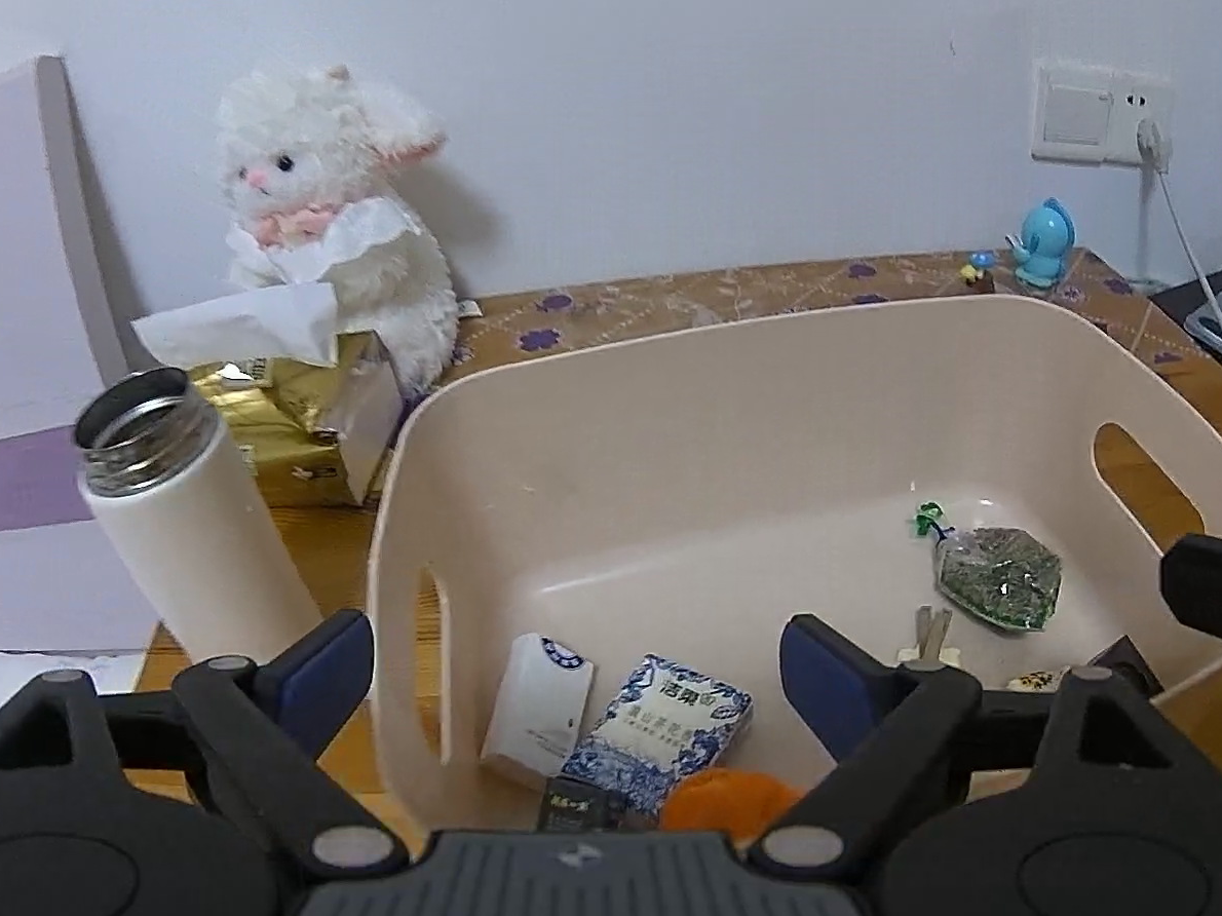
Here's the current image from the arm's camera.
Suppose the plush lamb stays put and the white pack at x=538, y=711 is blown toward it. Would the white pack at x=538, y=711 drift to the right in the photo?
no

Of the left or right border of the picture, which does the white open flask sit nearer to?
left

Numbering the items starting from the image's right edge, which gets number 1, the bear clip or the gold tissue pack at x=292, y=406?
the bear clip

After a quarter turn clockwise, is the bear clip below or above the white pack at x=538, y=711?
below

